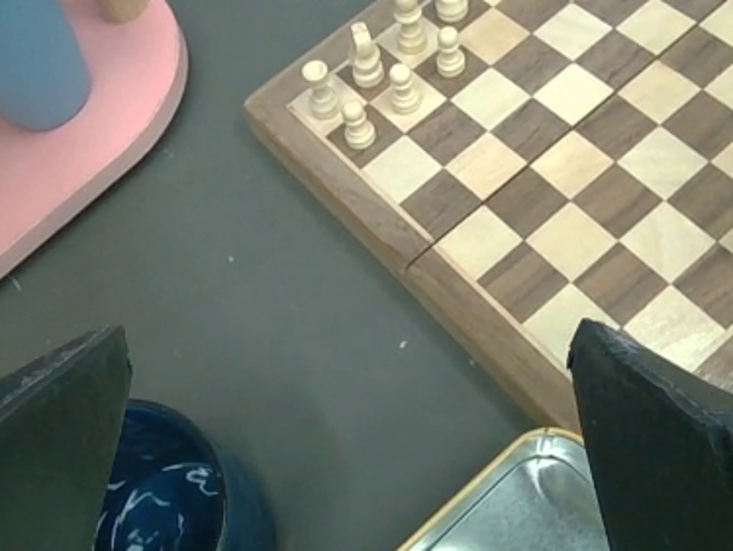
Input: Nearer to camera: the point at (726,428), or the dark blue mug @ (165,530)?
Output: The point at (726,428), it seems.
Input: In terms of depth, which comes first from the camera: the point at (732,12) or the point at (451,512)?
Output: Going with the point at (451,512).
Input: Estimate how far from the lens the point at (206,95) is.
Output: Maybe 46.3 centimeters.
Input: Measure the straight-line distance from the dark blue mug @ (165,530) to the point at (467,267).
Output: The distance is about 18.5 centimeters.
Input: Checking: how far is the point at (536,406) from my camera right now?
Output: I'd say 33.5 centimeters.
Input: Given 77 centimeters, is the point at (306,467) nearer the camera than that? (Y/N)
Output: Y
